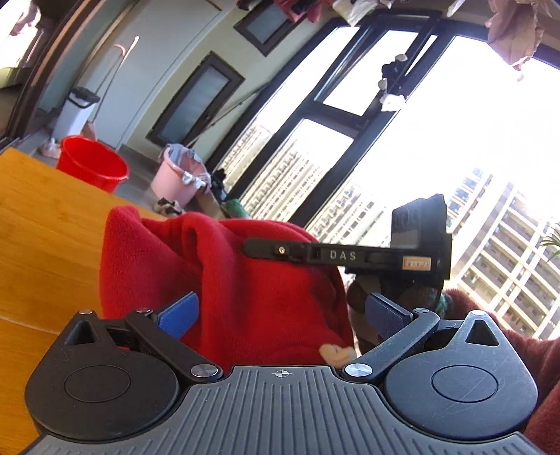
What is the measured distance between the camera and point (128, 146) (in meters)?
2.051

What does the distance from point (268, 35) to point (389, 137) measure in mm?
1673

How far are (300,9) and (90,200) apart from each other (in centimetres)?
220.5

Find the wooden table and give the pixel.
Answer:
[42, 224]

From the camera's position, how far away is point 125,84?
166.5cm

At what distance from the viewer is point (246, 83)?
7.273 ft

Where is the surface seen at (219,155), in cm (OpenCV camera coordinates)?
(-59.7, -72.8, 244.4)

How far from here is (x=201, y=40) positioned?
178.4 centimetres

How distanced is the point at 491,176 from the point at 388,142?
61.0 centimetres

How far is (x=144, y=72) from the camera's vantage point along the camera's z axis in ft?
5.588

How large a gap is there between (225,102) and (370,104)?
1.484m

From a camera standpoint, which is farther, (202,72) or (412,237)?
(202,72)

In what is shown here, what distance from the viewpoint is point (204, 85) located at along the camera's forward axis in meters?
2.070

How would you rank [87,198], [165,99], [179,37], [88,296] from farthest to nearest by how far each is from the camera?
1. [165,99]
2. [179,37]
3. [87,198]
4. [88,296]

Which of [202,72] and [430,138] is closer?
[430,138]

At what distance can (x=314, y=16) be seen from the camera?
1.762m

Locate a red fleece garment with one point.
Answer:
(245, 280)

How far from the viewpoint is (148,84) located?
5.863ft

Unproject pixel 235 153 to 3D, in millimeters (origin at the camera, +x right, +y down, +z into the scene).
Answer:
(-421, -716, 2357)
